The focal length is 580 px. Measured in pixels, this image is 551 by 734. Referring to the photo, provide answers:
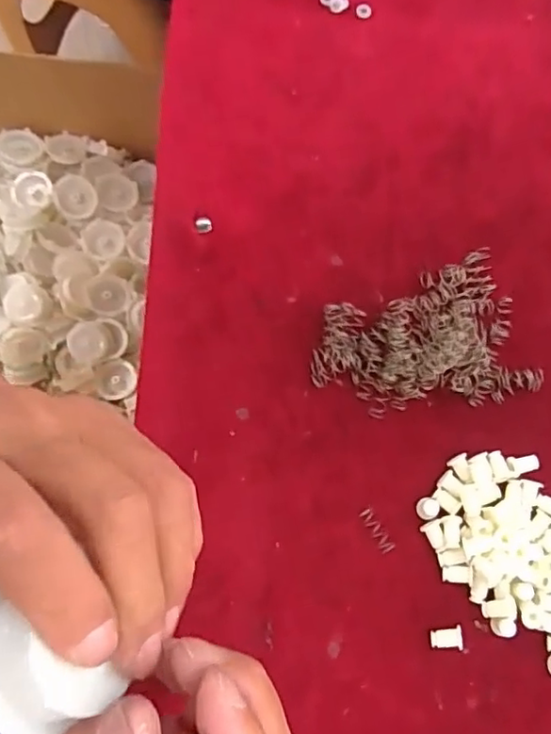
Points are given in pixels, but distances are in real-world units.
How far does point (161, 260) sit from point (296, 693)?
9.63 inches

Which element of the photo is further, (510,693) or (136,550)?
(510,693)

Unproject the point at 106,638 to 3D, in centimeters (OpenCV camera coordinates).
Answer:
(-4.6, 7.8, 17.2)

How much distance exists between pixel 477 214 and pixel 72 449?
0.257 meters

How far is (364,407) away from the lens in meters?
0.311

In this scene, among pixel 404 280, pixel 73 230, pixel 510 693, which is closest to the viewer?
pixel 510 693

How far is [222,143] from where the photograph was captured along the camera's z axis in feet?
1.199

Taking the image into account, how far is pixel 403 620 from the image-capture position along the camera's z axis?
28.1 centimetres

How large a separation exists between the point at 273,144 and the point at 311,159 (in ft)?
0.080

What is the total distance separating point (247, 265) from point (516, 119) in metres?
0.188

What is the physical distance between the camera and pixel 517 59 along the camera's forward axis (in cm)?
35.5

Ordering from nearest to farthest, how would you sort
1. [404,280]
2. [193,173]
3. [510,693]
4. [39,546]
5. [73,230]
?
1. [39,546]
2. [510,693]
3. [404,280]
4. [193,173]
5. [73,230]

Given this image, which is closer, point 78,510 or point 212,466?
point 78,510

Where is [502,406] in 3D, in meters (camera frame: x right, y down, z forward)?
(0.126, 0.022, 0.303)

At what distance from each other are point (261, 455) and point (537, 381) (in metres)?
0.157

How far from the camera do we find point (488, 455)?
0.294 m

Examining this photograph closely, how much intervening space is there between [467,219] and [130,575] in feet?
0.870

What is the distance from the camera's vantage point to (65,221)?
0.911 m

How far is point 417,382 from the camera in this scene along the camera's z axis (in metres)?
0.306

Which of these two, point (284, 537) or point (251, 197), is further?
point (251, 197)

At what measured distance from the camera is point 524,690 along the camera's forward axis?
0.874ft

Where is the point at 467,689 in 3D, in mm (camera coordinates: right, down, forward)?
(96, 162, 269)

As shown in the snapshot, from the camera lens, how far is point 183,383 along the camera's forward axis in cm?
33.3
